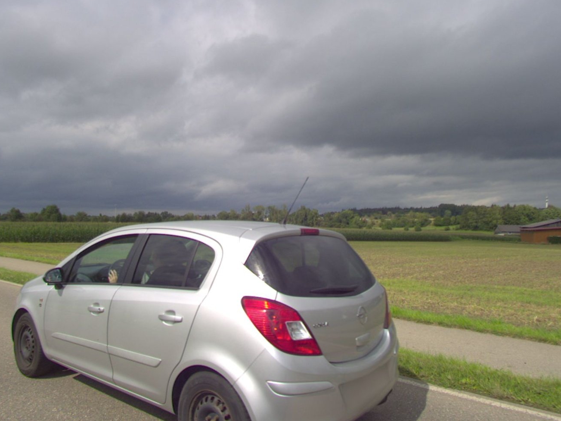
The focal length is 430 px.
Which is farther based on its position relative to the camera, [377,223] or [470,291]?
[470,291]

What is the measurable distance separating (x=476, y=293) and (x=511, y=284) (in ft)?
19.2

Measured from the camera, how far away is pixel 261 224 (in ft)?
8.33

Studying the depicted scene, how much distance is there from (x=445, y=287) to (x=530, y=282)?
6480 millimetres

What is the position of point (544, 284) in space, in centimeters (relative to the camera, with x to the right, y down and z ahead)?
(1309, 360, 2264)

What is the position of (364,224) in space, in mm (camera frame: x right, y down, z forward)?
(412, 67, 2181)

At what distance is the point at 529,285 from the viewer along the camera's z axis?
69.5 ft

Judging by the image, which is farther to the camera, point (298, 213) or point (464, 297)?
point (464, 297)

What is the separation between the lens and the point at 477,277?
993 inches

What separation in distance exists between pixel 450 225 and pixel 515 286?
2269 cm

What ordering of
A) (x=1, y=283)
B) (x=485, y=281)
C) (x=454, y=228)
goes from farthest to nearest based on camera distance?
(x=485, y=281)
(x=1, y=283)
(x=454, y=228)

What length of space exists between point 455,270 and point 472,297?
576 inches

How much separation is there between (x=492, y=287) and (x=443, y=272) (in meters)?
7.57

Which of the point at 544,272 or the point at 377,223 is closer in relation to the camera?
the point at 377,223

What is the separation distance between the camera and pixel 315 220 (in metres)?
2.67

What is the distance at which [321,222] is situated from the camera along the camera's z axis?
231 centimetres

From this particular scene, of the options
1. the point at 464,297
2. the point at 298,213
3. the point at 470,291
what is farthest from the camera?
the point at 470,291

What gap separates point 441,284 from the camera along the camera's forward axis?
20943 mm

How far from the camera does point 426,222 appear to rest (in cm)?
203

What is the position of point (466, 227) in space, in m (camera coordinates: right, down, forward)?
(0.81, 0.07, 1.97)

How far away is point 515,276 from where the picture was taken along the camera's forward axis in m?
26.6

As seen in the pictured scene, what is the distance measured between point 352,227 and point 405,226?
0.26m

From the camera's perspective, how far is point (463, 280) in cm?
2331
